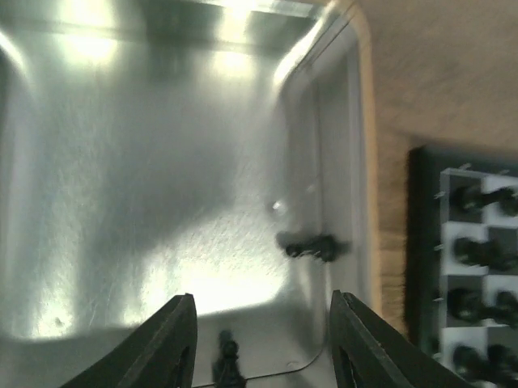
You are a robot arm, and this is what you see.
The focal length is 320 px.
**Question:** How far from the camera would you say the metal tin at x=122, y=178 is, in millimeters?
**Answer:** ~161 millimetres

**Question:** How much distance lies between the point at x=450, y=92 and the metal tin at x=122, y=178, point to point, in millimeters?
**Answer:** ~225 millimetres

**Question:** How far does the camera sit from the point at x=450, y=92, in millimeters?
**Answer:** ~224 millimetres

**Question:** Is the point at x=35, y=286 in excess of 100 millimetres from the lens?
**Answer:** Yes

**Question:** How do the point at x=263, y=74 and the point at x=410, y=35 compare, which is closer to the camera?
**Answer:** The point at x=263, y=74

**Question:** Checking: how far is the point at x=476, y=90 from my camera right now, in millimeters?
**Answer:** ~231 millimetres

